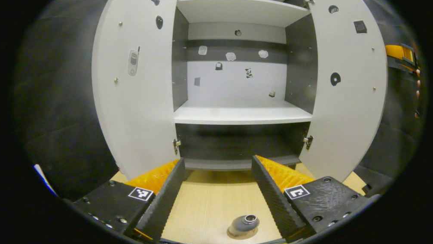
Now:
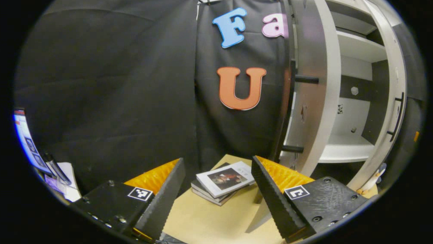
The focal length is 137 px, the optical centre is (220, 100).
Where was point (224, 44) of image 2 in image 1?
hidden
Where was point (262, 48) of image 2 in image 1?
hidden
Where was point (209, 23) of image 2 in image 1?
hidden
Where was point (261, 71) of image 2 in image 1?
hidden
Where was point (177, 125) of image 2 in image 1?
hidden
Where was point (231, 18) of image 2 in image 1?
hidden
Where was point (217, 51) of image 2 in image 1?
hidden
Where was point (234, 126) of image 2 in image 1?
hidden
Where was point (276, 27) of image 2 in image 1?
hidden
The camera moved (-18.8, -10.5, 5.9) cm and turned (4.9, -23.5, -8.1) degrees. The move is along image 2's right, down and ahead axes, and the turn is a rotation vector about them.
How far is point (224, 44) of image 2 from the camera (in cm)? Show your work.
In image 1: hidden, so can't triangulate
Estimated depth ≈ 88.1 cm
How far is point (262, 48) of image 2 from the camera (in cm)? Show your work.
In image 1: hidden, so can't triangulate
Estimated depth ≈ 81.0 cm
